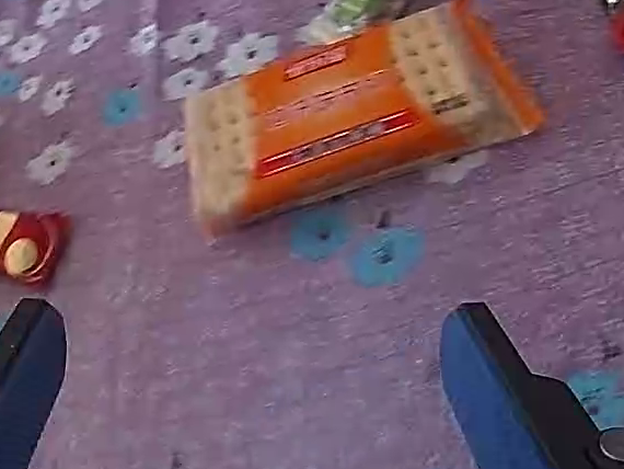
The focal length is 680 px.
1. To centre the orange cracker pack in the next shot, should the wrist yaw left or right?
right
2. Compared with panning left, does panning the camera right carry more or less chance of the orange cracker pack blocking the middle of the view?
more
